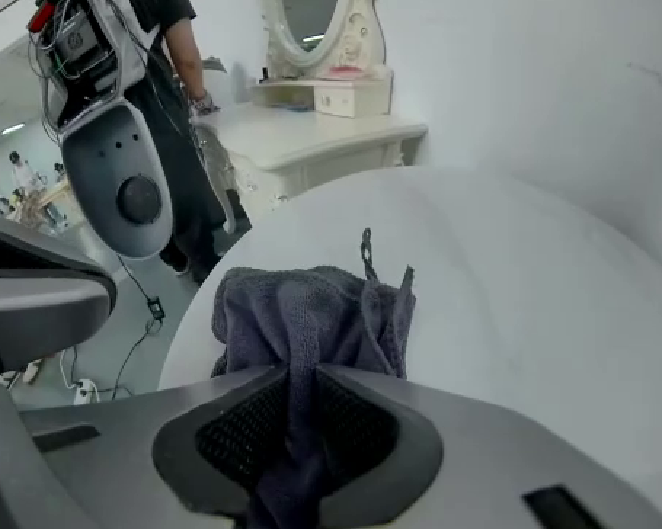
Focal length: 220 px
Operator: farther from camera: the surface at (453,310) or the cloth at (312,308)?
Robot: the surface at (453,310)
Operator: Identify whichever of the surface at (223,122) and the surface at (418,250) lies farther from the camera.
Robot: the surface at (223,122)
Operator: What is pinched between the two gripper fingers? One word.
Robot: Cloth
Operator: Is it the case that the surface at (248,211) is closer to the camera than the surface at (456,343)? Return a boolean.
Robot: false
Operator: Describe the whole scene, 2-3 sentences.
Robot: A grey gripper with black textured pads holds a dark fuzzy cloth against a rounded white surface. Behind it are an ornate white vanity with an oval mirror, a person in dark clothes, and a grey robot-like body with exposed wiring. Cables run across the floor at left, and more people are visible in the far background.
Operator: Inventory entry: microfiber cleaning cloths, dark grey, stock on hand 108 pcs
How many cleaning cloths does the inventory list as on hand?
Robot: The inventory lists 108 pcs on hand.
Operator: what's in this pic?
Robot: A gripper holding a dark grey-purple cloth at a rounded white surface, with a white vanity and a person in dark clothes behind it.
